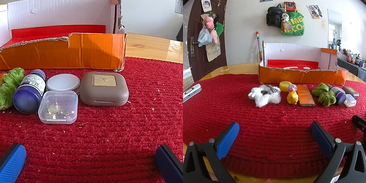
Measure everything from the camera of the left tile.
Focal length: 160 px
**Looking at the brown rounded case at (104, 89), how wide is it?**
Around 47 mm

